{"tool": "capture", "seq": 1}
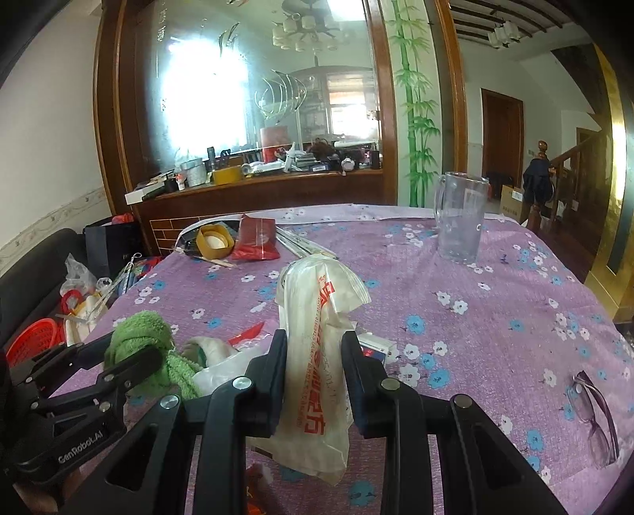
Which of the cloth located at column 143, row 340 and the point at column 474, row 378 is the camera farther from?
point at column 474, row 378
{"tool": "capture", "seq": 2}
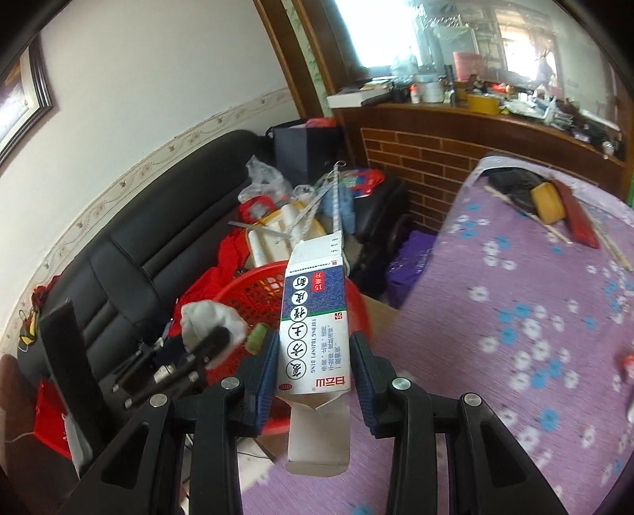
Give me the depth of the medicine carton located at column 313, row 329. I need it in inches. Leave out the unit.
4.3
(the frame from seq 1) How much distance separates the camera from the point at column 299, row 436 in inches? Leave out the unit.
3.4
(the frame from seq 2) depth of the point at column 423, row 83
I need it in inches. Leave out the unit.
22.6
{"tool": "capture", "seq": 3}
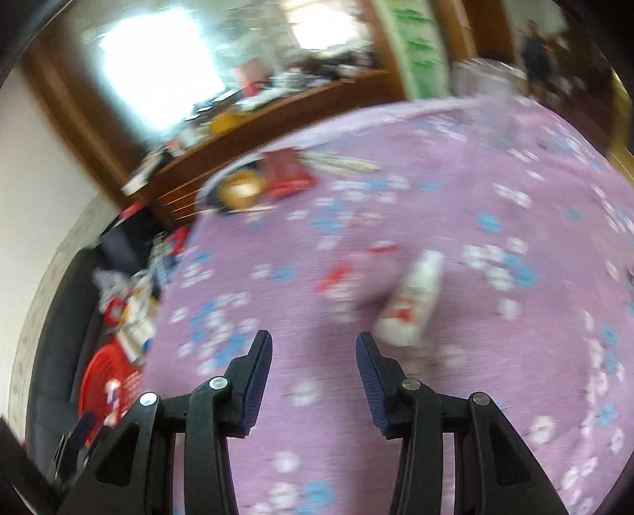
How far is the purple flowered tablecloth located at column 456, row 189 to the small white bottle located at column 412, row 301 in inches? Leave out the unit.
7.3
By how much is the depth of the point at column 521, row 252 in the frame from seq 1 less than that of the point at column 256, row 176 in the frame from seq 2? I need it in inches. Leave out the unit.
21.7
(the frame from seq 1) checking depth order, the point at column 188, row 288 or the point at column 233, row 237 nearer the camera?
point at column 188, row 288
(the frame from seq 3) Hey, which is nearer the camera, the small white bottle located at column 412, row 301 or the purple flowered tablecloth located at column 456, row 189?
small white bottle
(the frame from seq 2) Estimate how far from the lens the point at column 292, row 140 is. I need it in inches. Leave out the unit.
35.0
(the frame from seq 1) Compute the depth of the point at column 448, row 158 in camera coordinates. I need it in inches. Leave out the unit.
28.0
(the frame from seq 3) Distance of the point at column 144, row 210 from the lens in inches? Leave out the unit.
38.1
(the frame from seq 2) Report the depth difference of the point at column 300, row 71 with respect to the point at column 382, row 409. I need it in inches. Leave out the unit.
33.8
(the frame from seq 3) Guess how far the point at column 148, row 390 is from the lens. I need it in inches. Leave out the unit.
10.3
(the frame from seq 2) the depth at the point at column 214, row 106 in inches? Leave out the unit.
38.3
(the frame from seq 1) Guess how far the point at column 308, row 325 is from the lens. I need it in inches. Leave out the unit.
4.2
